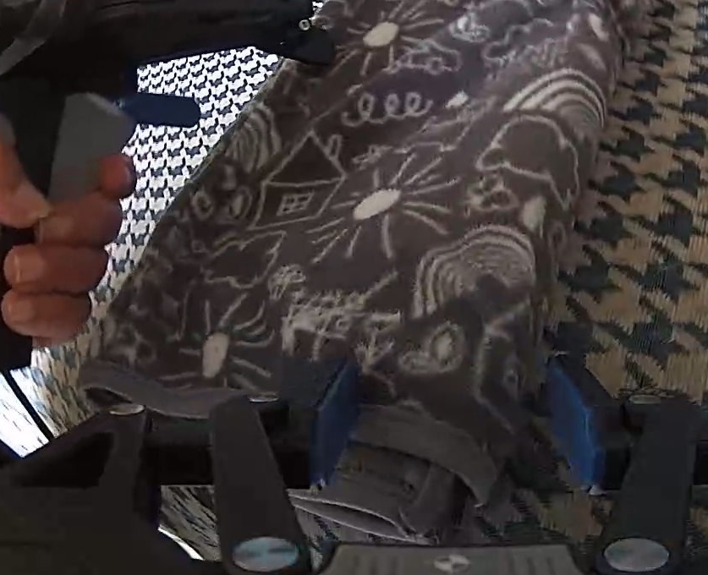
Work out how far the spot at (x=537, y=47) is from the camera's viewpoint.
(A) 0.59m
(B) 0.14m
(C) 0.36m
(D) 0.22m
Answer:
(D) 0.22m
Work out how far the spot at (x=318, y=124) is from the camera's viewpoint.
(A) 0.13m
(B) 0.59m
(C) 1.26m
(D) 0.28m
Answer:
(D) 0.28m
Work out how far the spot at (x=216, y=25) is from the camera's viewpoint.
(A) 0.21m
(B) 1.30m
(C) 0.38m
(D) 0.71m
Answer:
(A) 0.21m
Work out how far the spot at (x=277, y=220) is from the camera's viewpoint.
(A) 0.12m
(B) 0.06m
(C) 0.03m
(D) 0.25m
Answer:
(D) 0.25m
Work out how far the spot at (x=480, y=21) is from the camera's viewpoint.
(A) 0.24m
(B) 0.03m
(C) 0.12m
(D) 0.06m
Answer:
(A) 0.24m
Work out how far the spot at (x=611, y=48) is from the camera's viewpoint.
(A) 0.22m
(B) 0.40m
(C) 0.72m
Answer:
(A) 0.22m
